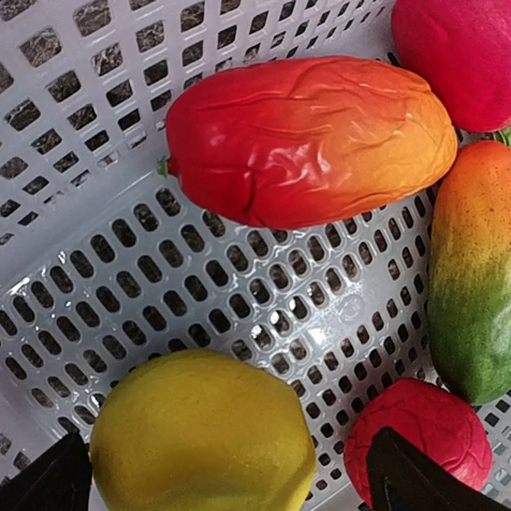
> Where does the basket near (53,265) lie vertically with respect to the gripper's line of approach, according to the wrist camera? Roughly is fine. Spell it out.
Four centimetres up.
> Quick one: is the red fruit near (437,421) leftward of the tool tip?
No.
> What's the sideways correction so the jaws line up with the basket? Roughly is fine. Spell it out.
Six centimetres left.
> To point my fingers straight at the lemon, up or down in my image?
Up.
